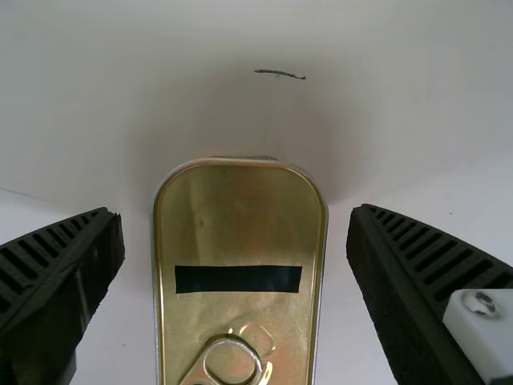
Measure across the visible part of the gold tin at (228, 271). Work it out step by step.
Actual span: about 5.8 cm
Opposite edges: (153, 271), (323, 271)
Span in the image = 323 - 153 = 170 px
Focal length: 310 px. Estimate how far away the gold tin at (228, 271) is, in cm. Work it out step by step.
Depth = focal length * actual span / span in the image = 310 * 5.8 / 170 = 10.6 cm
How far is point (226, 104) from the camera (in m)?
0.14
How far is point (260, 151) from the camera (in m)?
0.14
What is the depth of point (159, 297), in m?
0.10
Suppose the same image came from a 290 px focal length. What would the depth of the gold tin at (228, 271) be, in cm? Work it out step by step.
Depth = focal length * actual span / span in the image = 290 * 5.8 / 170 = 9.9 cm
